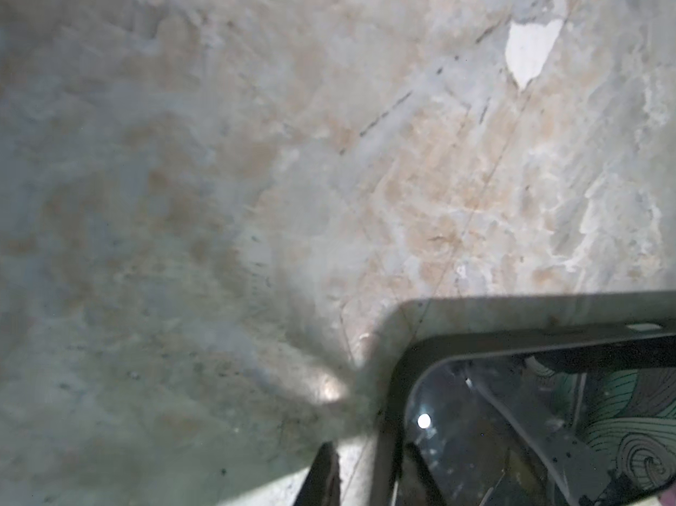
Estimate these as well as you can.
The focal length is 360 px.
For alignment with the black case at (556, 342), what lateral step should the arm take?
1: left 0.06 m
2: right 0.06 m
2: right 0.06 m
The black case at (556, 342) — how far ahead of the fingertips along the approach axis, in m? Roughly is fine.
0.02 m
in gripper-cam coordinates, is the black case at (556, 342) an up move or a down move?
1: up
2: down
1: up
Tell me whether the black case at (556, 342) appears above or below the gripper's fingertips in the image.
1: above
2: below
1: above
